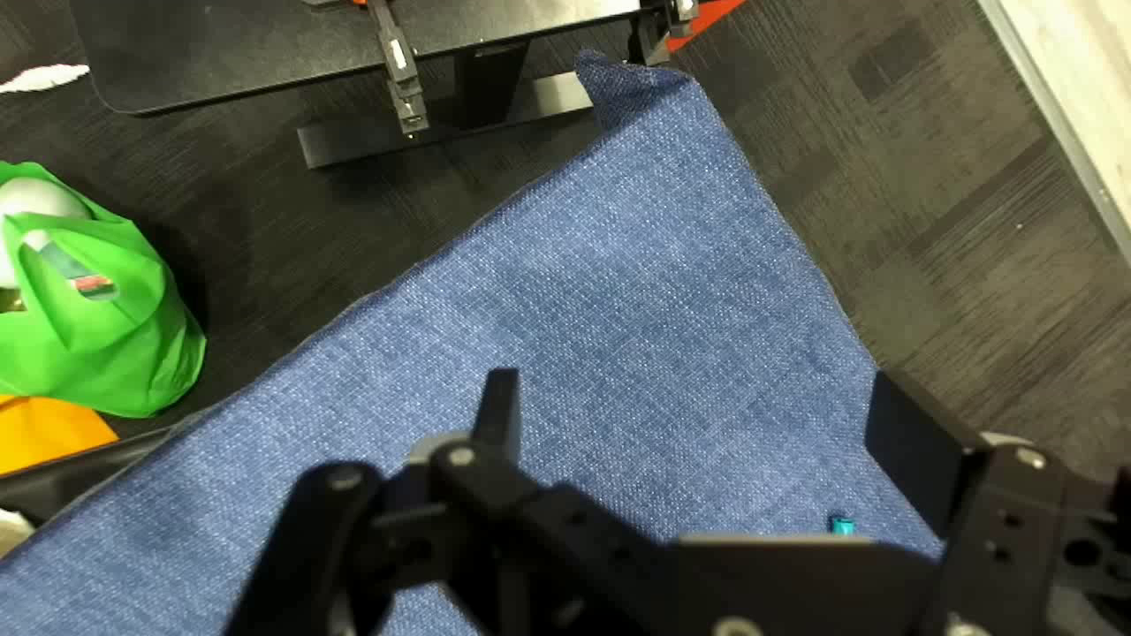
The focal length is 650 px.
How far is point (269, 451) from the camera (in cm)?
47.8
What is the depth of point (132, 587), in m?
0.470
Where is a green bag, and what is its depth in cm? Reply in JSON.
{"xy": [97, 326], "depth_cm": 85.8}
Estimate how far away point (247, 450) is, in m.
0.475
